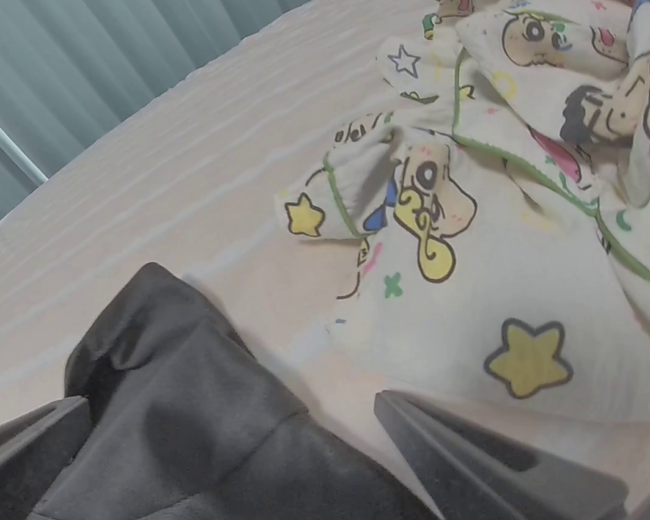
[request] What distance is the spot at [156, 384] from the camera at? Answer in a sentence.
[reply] The z-distance from the camera to the spot at [156, 384] is 11.5 cm.
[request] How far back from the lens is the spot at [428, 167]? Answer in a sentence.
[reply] The spot at [428, 167] is at a depth of 10.8 cm.
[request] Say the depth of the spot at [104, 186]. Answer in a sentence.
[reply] The range from the camera to the spot at [104, 186] is 38.3 cm.
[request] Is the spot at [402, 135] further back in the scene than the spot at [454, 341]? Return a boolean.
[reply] true
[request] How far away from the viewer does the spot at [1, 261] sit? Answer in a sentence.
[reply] The spot at [1, 261] sits 39.5 cm from the camera.
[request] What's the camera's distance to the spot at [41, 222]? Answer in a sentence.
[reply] The spot at [41, 222] lies at roughly 43.0 cm from the camera.
